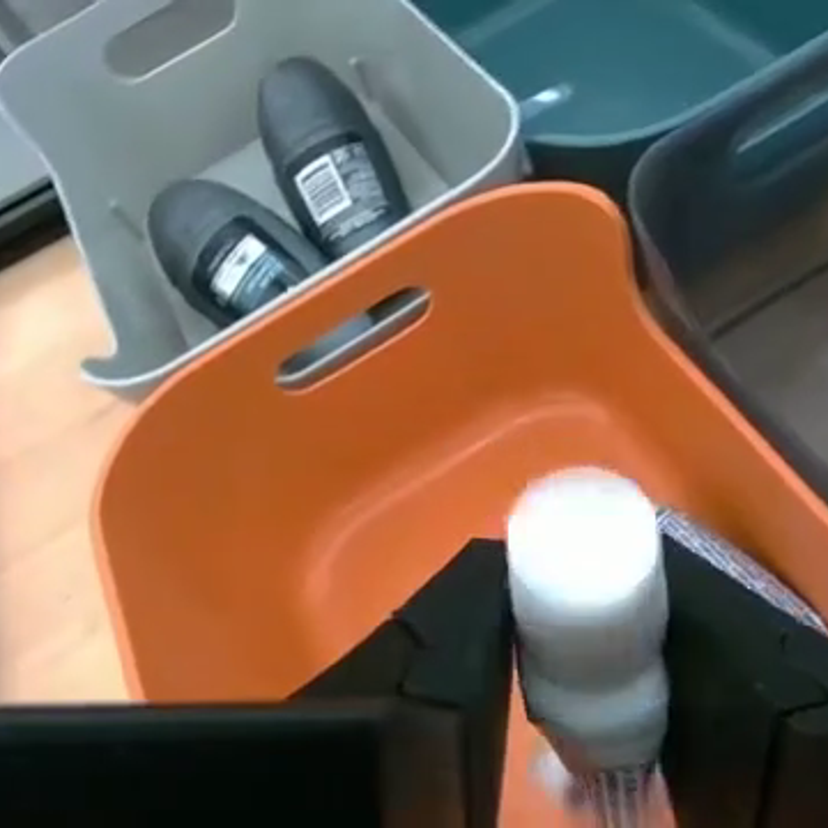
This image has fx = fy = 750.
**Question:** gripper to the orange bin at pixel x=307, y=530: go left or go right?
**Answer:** Left

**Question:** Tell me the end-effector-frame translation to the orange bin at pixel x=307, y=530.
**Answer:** Left 2.7 in, down 2.1 in, forward 4.1 in

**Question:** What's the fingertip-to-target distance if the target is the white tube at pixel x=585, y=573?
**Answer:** 1.3 in

